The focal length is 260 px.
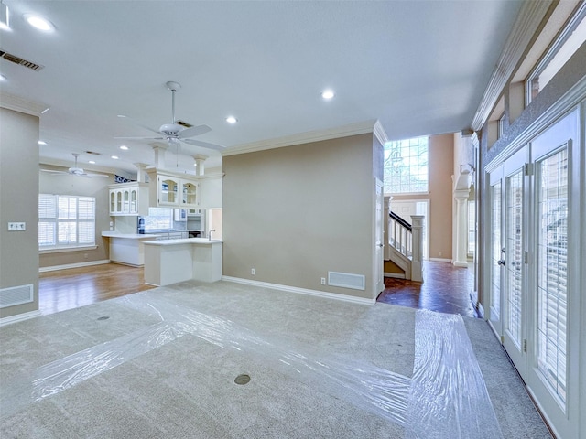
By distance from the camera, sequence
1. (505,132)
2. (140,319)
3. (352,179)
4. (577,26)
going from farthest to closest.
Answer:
1. (352,179)
2. (140,319)
3. (505,132)
4. (577,26)

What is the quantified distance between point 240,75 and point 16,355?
3575 mm

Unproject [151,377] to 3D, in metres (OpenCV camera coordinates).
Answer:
(-1.18, 1.32, 2.13)

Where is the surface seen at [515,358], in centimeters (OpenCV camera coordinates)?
(198, 123, 227)

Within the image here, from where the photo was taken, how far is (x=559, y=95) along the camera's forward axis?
5.01 feet

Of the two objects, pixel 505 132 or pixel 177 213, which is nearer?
pixel 505 132

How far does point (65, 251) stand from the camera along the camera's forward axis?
6984mm

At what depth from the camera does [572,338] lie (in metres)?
1.39

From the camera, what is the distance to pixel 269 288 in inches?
193

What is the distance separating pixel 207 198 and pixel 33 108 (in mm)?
3324

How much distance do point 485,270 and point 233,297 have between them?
3712 millimetres

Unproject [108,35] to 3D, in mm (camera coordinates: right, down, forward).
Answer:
(-1542, -1542, 2137)

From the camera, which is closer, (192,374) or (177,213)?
(192,374)

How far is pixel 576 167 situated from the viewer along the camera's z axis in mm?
1391

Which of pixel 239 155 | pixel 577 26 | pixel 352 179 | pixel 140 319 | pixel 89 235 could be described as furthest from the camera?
pixel 89 235

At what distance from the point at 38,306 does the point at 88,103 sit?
117 inches

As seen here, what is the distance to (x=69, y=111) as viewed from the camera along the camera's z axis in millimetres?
3680

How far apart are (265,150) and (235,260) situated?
236 cm

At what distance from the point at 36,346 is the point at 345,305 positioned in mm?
3754

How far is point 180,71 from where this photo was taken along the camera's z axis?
2.67 metres

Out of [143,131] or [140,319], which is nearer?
[140,319]

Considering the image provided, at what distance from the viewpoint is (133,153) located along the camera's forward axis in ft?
19.5

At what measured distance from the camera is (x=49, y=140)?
5070mm
